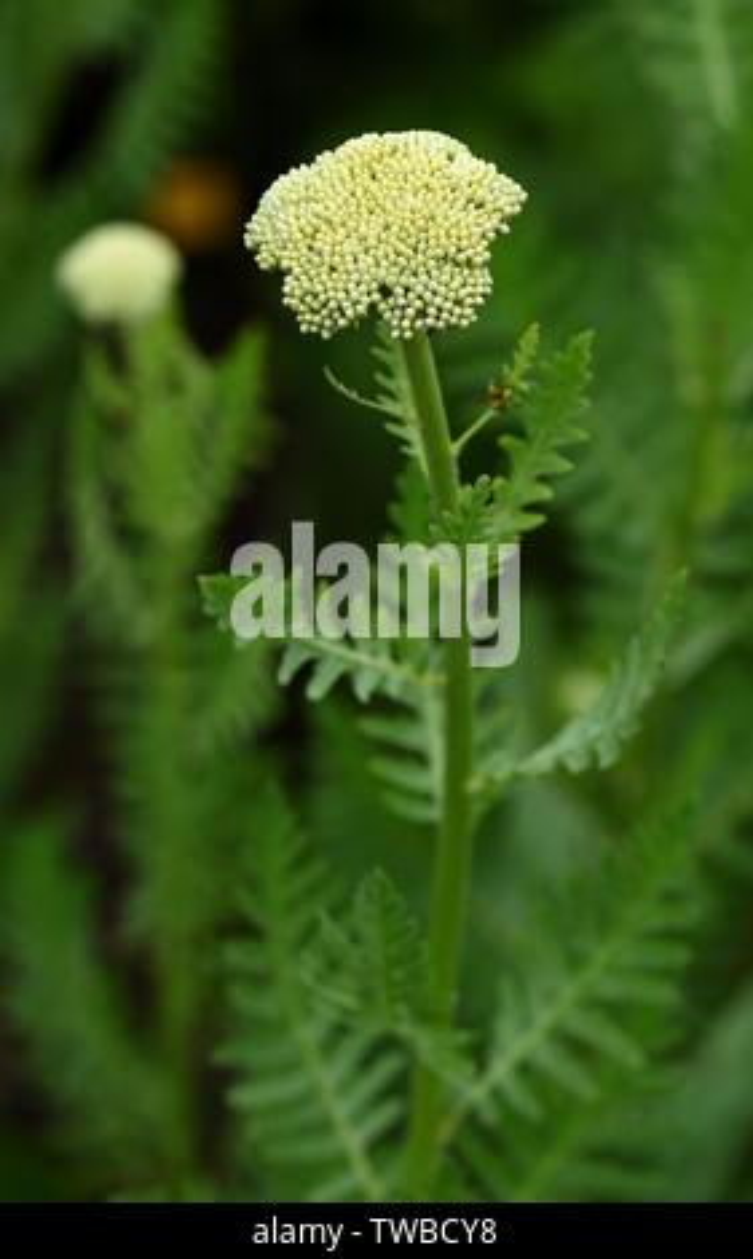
What's the depth of the fern-like leaf at (x=301, y=1043) in this frame? (in cm)
91.5
How far from the camera would you say the green stem at (x=456, y=783) is? (in cm)
80.5
Next: depth of the yarrow plant at (x=422, y=695) minus depth of point (x=451, y=220). (in cm)
14.2
Is point (x=301, y=196) or is point (x=76, y=1070) the farther one from the camera?
point (x=76, y=1070)
From this vantage point, how far off is point (x=617, y=421)? (in cm)
108.4
How far would I have to move to get from the green stem at (x=456, y=783) to the yarrow plant at (x=422, y=695) in a straight line? (in cm)
4.7
